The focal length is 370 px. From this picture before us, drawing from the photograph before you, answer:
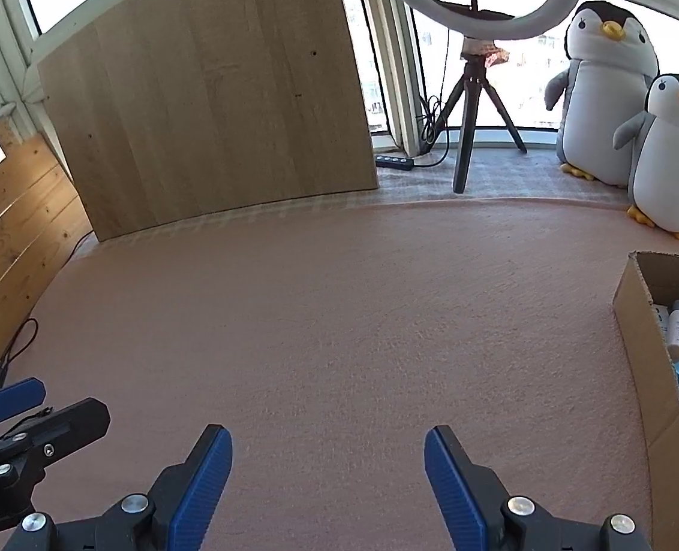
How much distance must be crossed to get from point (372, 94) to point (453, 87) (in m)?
0.158

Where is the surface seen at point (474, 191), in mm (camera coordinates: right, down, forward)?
(183, -119, 474)

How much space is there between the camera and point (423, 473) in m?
0.220

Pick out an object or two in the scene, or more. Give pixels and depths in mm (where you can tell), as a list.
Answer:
- pink mat (355,309): 350 mm
- small pink tube (677,327)
- tripod (469,118): 446 mm
- cardboard box (637,303): 230 mm

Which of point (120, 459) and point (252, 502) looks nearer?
point (252, 502)

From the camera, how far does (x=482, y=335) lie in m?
0.298

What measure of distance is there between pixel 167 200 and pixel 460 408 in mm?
549

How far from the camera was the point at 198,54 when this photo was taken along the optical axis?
0.440 meters

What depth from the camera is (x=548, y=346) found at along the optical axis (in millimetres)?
273

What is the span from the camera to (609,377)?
0.775ft

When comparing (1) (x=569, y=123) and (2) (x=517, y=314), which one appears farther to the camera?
(1) (x=569, y=123)

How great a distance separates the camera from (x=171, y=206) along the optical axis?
1.904 feet

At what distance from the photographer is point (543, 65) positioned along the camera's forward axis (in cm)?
48.0

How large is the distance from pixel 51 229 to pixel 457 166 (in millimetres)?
757

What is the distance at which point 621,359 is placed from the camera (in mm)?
244

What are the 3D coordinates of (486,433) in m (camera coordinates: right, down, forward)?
(0.106, 0.109, 0.232)

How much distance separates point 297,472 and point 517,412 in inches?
6.66

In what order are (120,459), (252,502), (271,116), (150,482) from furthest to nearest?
1. (271,116)
2. (120,459)
3. (150,482)
4. (252,502)
